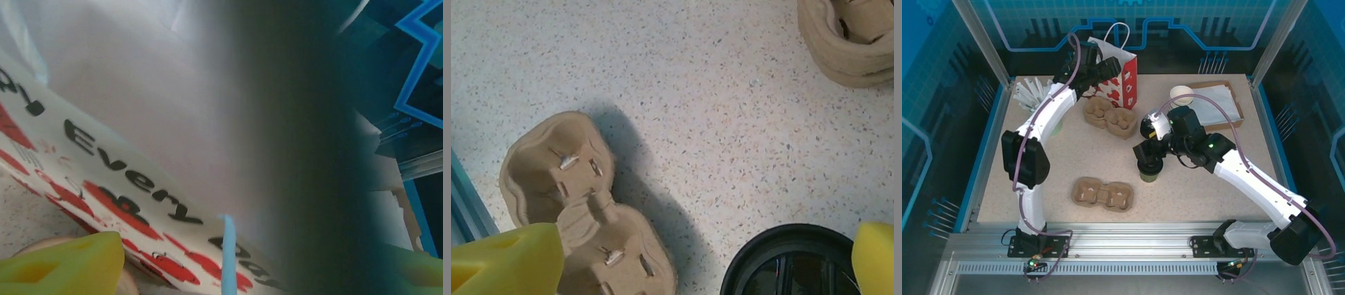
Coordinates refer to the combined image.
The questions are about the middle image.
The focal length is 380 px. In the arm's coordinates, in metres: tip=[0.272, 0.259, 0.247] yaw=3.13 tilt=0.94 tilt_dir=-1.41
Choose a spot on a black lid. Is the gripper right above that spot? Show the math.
Black lid: pixel (796, 282)
Where the gripper would land: (757, 264)
Gap right in the picture ≈ 0.018 m
Gap up in the picture ≈ -0.008 m
Picture right, in the arm's axes = (cos(yaw), sin(yaw)) = (cos(3.13), sin(3.13)) = (-1.000, 0.012)
Picture up, in the arm's axes = (-sin(yaw), cos(yaw)) = (-0.012, -1.000)
Move = gap right × picture right + gap up × picture up = 0.018 × (-1.000, 0.012) + (-0.008) × (-0.012, -1.000) = (-0.018, 0.008) m
Goal = tip + move = (0.272, 0.259) + (-0.018, 0.008) = (0.254, 0.267) m
Distance to move = √((-0.018)² + 0.008²) = 0.01970 m
Lined up (within 0.02 m)? 0.01970 < 0.02, so yes
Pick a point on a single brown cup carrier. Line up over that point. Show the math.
Single brown cup carrier: pixel (589, 237)
Where the gripper would land: (757, 264)
Gap right in the picture ≈ -0.144 m
Gap up in the picture ≈ 0.027 m
Picture right, in the arm's axes = (cos(yaw), sin(yaw)) = (cos(3.13), sin(3.13)) = (-1.000, 0.012)
Picture up, in the arm's axes = (-sin(yaw), cos(yaw)) = (-0.012, -1.000)
Move = gap right × picture right + gap up × picture up = -0.144 × (-1.000, 0.012) + 0.027 × (-0.012, -1.000) = (0.144, -0.029) m
Goal = tip + move = (0.272, 0.259) + (0.144, -0.029) = (0.416, 0.230) m
Distance to move = √(0.144² + (-0.029)²) = 0.147 m
Lined up already (within 0.02 m)? 0.147 ≥ 0.02, so no
